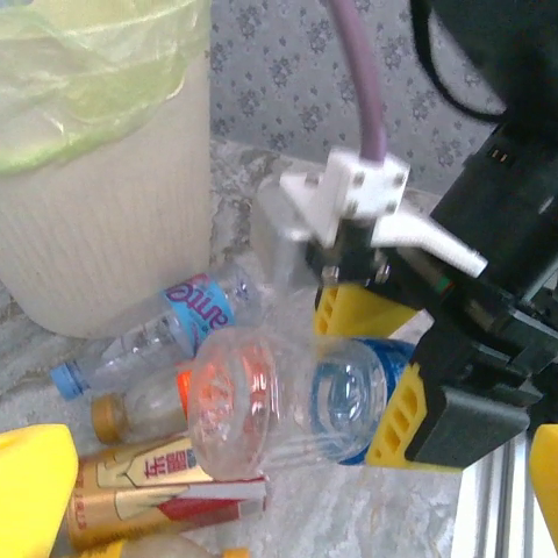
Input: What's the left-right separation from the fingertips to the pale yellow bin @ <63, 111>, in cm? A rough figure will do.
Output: 15 centimeters to the left.
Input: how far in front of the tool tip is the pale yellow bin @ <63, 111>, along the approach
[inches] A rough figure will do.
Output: About 9 inches.
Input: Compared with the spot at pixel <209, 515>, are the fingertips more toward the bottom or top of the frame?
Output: Top.
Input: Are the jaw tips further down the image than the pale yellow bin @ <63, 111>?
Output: Yes.
